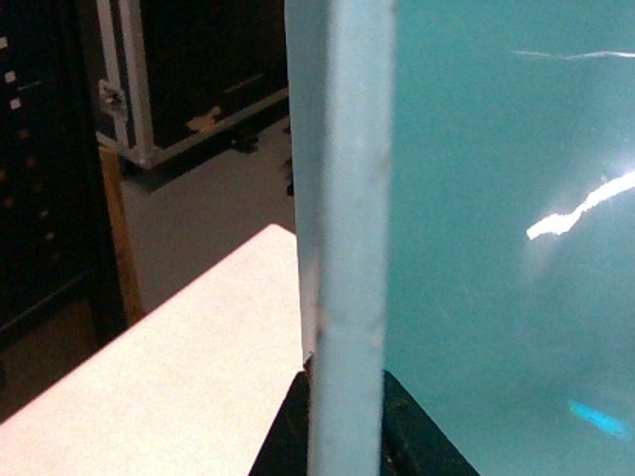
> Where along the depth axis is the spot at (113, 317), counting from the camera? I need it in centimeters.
95.8 cm
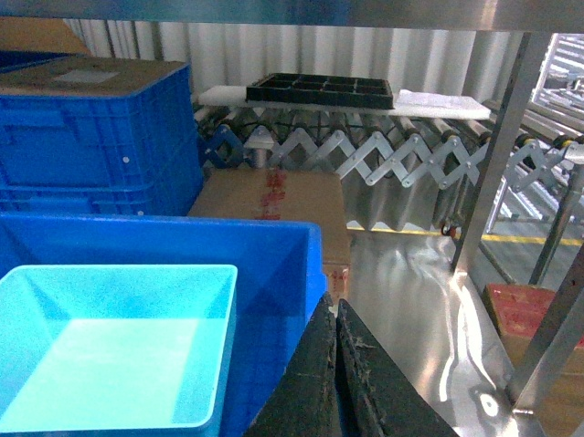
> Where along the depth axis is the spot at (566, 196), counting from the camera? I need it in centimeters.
104.7 cm
